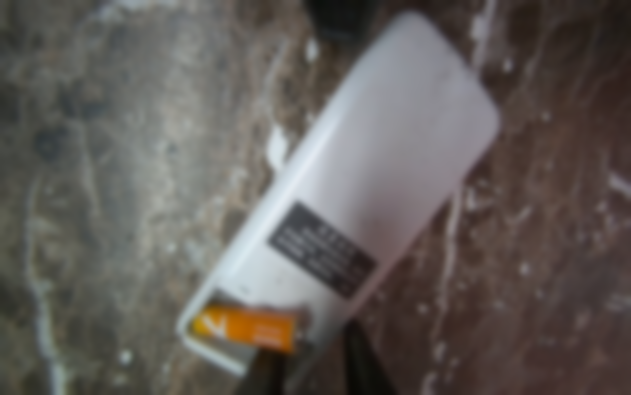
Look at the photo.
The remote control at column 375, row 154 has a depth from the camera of 7 cm.
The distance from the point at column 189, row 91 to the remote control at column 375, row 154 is 7 cm.
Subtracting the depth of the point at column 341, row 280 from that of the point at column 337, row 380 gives 3 cm.
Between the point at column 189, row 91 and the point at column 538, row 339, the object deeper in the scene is the point at column 538, row 339.
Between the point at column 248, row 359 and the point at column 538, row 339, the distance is 16 cm.
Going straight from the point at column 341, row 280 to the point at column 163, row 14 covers 10 cm.
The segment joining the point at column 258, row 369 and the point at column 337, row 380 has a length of 6 cm.
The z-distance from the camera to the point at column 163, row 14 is 7 cm.
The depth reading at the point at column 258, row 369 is 7 cm.
